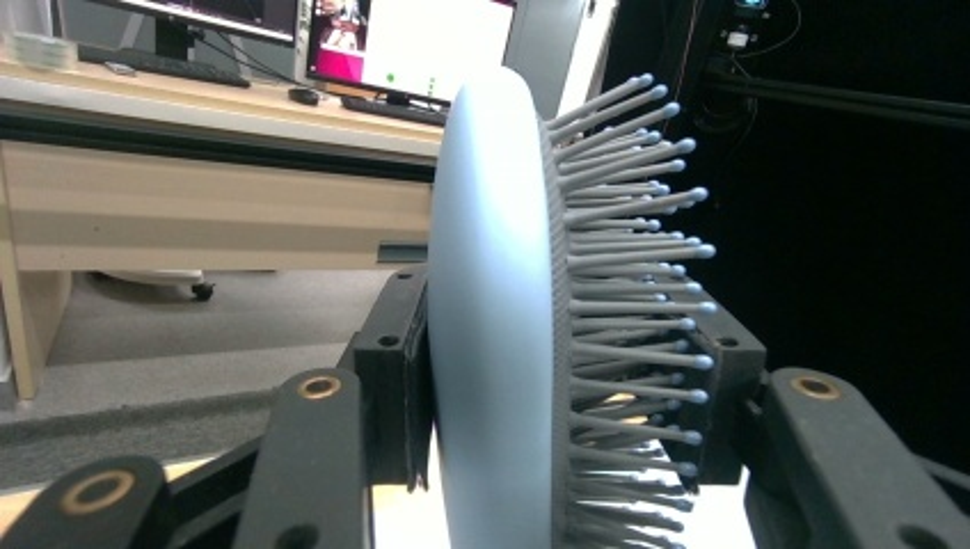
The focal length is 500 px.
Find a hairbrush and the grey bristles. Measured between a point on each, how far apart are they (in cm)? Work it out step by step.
Hairbrush: pixel (493, 330), depth ~ 7.1 cm
Grey bristles: pixel (630, 319), depth ~ 8.9 cm
Difference across the image ~ 2.5 cm
Depth difference = 8.9 - 7.1 = 1.8 cm
Straight-line distance = sqrt(difference across the image**2 + depth difference**2) = sqrt(2.5**2 + 1.8**2) = 3.1 cm
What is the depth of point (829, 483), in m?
0.056
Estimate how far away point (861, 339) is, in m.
1.020
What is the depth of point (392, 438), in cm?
8.1
